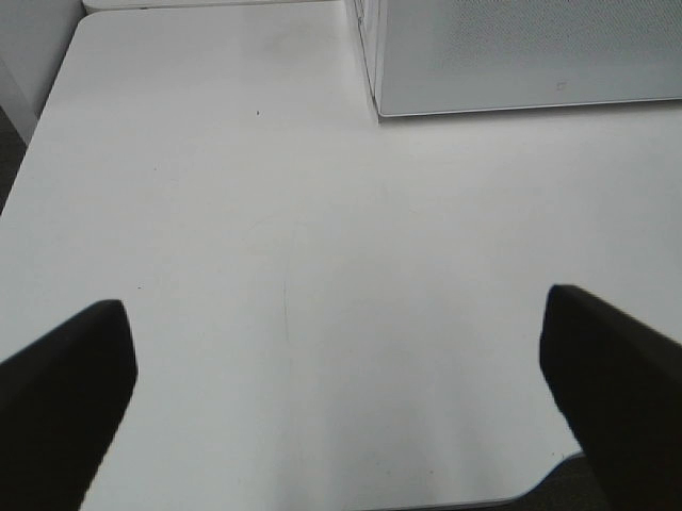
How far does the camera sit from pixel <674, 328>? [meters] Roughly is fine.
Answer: Pixel <674, 328> sits about 0.39m away.
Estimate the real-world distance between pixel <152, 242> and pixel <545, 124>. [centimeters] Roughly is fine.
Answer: approx 39cm
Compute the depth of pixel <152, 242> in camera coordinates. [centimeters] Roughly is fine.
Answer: That's 45cm.
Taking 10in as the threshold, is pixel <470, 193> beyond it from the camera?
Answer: Yep.
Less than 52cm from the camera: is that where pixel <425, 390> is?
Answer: Yep.
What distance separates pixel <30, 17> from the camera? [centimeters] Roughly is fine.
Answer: It's about 59cm away.
